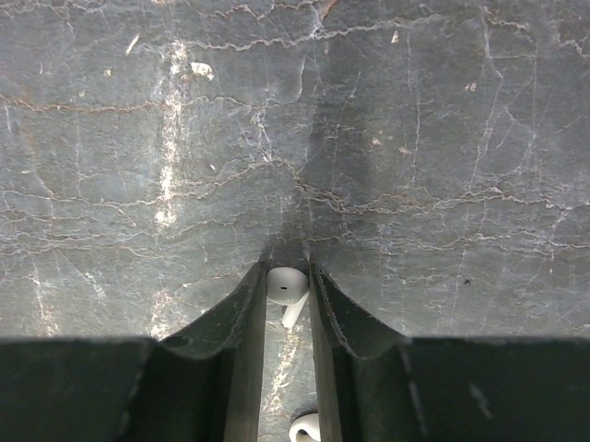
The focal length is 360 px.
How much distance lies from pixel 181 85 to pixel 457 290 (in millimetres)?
136

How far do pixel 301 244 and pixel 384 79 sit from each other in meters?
0.068

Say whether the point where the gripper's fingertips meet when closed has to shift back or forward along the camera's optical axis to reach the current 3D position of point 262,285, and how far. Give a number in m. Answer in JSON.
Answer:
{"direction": "back", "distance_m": 0.034}

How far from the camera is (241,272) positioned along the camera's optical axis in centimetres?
15.3

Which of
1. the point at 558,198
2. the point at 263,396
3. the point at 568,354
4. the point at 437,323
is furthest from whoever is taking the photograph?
the point at 437,323

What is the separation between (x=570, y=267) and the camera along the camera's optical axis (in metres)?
0.146

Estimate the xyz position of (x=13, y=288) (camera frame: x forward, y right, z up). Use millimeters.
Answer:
(162, -127, -31)

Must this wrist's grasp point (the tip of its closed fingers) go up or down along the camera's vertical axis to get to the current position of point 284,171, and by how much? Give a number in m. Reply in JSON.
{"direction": "up", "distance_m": 0.039}

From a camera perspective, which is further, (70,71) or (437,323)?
(437,323)

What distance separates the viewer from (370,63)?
0.380 feet

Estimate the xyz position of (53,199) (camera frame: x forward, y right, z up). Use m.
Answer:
(0.142, -0.095, 0.009)

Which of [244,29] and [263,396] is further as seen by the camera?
[244,29]

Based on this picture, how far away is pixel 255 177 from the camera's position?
13.4 centimetres

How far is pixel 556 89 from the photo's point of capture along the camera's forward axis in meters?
0.117

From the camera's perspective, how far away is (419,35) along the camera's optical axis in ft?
0.367

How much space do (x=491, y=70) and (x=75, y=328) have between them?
204 millimetres

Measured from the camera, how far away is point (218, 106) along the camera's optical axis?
124 millimetres

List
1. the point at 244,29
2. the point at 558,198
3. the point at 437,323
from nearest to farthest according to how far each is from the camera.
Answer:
1. the point at 244,29
2. the point at 558,198
3. the point at 437,323

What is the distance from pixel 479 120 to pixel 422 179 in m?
0.027

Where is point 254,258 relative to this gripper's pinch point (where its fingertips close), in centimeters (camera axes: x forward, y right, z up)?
(0.1, -1.4, 0.5)

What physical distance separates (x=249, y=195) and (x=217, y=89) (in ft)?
0.129

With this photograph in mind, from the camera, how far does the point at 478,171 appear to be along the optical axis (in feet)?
0.428

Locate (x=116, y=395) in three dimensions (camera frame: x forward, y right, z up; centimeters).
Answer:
(3.1, -1.5, -1.5)

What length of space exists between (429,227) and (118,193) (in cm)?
12.2

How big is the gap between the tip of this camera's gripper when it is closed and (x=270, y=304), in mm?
21

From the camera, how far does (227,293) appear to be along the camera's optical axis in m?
0.159

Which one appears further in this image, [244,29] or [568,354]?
[244,29]
